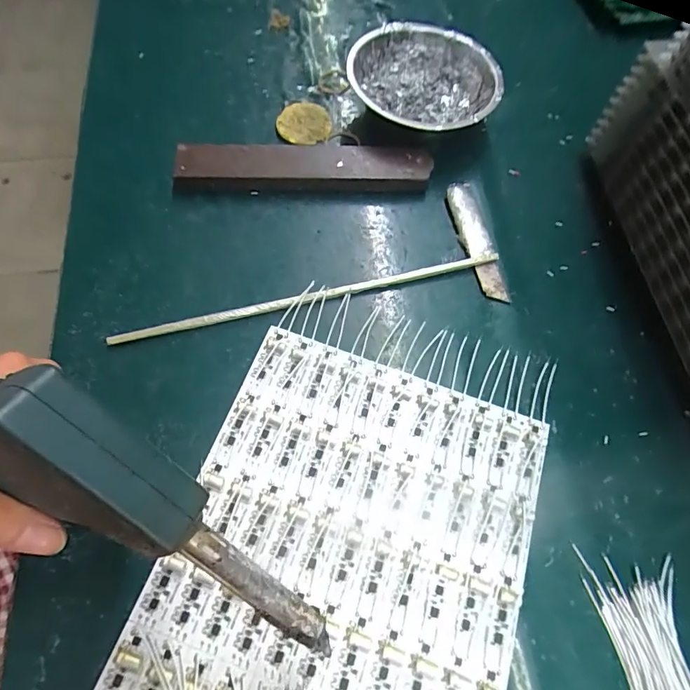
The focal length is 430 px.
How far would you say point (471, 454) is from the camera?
27.3 centimetres

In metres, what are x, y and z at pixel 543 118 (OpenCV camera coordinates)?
(0.176, -0.200, 0.384)

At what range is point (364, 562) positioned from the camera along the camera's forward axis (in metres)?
0.245

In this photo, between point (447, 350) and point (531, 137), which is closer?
point (447, 350)

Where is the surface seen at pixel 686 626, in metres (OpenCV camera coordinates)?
(0.192, 0.158, 0.243)

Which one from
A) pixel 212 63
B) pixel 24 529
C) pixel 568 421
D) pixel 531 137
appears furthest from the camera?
pixel 212 63

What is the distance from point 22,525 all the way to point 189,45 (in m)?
0.586

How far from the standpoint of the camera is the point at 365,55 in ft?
1.158

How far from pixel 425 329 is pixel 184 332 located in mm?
165

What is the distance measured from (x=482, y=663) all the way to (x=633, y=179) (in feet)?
1.146

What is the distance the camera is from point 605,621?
241 mm

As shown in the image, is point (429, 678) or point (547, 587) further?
point (547, 587)

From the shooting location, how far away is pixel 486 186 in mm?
355

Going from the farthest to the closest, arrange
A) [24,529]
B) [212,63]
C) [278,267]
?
[212,63], [278,267], [24,529]

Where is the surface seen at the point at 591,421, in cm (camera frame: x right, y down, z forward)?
(16.3, 5.1, 28.7)

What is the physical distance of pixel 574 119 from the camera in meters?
0.385

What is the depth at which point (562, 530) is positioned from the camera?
0.848ft

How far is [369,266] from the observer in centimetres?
32.3

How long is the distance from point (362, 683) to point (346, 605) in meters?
0.036

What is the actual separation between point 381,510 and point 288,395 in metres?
0.091

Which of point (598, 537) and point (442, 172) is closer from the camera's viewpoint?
point (598, 537)

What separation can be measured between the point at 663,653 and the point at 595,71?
1.438 ft

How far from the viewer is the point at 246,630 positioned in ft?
0.752
